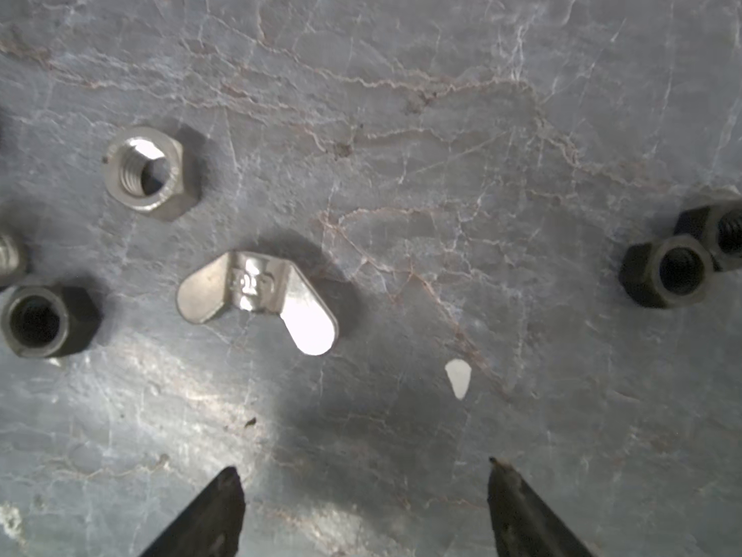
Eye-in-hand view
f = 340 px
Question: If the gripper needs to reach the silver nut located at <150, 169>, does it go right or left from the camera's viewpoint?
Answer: left

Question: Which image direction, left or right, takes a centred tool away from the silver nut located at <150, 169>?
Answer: right

